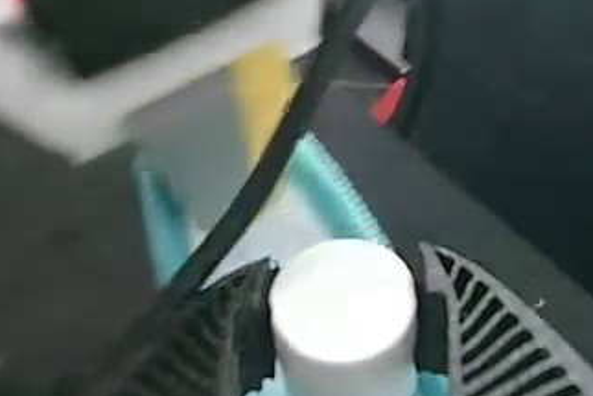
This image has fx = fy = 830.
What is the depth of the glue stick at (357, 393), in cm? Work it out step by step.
Physical span ≈ 1.9 cm
Endpoints: (288, 393), (413, 393)
Span in the image = 413 − 288 = 125 px
Distance = focal length × physical span ÷ span in the image = 830 × 1.9 ÷ 125 = 12.6 cm
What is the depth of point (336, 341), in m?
0.11
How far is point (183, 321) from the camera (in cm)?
10.7
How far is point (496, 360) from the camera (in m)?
0.10
